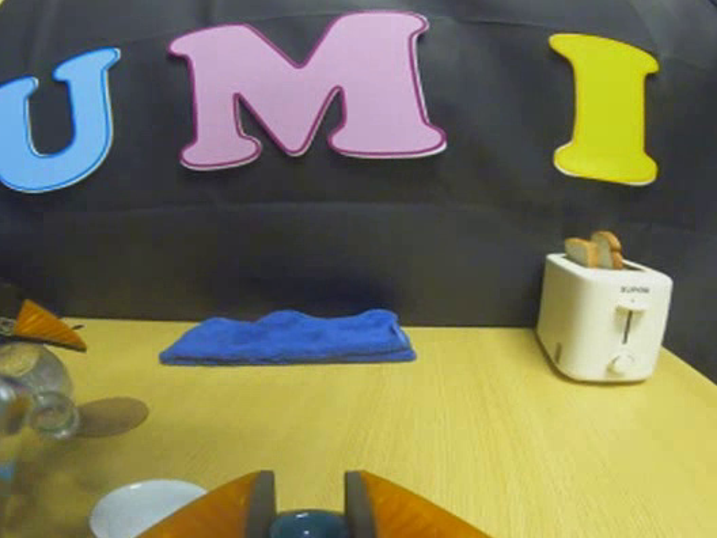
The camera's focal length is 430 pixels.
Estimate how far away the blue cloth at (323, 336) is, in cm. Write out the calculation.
True span ≈ 35.2 cm
Endpoints: (178, 339), (404, 335)
Span in the image = √((404 − 178)² + (339 − 335)²) = 226 px
Distance = focal length × true span ÷ span in the image = 430 × 35.2 ÷ 226 = 67.0 cm
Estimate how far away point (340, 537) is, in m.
0.099
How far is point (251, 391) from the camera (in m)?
0.529
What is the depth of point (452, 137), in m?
0.534
